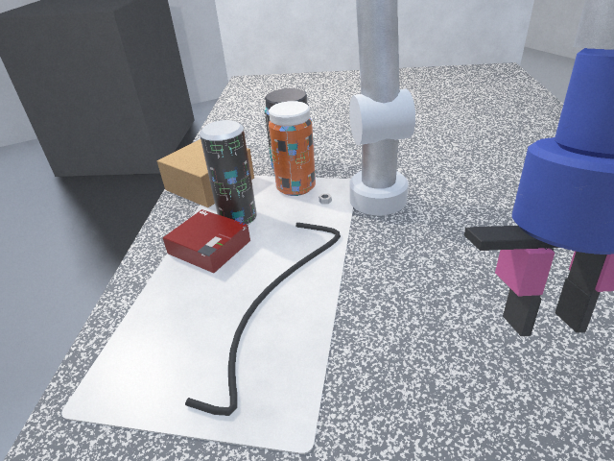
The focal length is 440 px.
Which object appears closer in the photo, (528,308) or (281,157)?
(528,308)

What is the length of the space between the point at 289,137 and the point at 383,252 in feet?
0.645

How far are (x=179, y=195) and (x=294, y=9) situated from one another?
63.0 centimetres

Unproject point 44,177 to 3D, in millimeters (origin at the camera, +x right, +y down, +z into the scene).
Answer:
(-1402, -285, 2352)

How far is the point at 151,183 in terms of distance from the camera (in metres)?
2.219

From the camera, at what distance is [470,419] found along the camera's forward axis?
1.175ft

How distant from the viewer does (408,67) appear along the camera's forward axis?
1.115 m

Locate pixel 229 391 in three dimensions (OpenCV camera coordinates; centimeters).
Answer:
(-6.7, 14.0, 38.4)

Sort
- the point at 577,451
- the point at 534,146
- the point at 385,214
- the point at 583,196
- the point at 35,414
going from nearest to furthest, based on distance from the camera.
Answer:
the point at 583,196 < the point at 534,146 < the point at 577,451 < the point at 35,414 < the point at 385,214

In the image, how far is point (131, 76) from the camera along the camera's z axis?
6.569 feet

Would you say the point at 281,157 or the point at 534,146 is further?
the point at 281,157

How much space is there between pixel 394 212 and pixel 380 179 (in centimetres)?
5.1

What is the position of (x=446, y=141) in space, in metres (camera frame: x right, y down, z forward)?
(0.243, -0.154, 0.766)

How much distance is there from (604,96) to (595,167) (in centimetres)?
3.3

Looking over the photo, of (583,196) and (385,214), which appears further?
(385,214)

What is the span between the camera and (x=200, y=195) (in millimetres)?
630

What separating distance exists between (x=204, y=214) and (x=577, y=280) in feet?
1.405

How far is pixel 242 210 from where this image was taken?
22.54 inches

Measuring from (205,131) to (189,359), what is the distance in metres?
0.263

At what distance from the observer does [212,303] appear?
0.479 metres

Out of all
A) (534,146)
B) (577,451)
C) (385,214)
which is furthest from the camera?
(385,214)

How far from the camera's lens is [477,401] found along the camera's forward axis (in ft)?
1.213

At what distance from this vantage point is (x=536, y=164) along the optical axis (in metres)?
0.232
